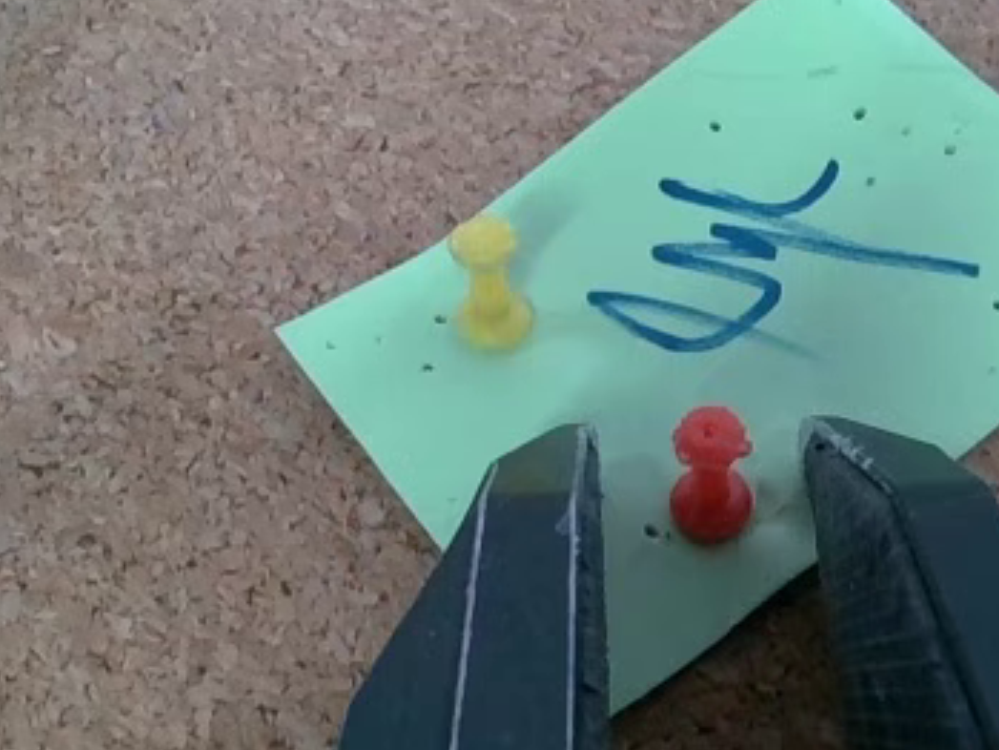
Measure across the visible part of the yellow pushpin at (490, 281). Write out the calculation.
Real size: about 1.4 cm
Opposite edges: (485, 215), (496, 346)
Size in the image = sqrt((496 - 485)^2 + (346 - 215)^2) = 131 px
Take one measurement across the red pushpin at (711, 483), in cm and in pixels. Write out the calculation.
Real size: about 1.2 cm
Opposite edges: (711, 407), (711, 542)
Size in the image = 542 - 407 = 135 px
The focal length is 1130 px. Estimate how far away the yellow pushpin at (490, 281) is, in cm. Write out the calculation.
Distance = focal length * real size / size in the image = 1130 * 1.4 / 131 = 12.1 cm
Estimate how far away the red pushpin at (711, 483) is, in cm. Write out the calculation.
Distance = focal length * real size / size in the image = 1130 * 1.2 / 135 = 10.0 cm
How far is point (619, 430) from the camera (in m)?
0.109
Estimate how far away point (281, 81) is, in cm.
13.4
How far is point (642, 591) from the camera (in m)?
0.100
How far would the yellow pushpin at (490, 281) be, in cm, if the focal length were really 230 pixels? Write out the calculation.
Distance = focal length * real size / size in the image = 230 * 1.4 / 131 = 2.5 cm
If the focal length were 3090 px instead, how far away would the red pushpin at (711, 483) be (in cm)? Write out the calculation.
Distance = focal length * real size / size in the image = 3090 * 1.2 / 135 = 27.5 cm
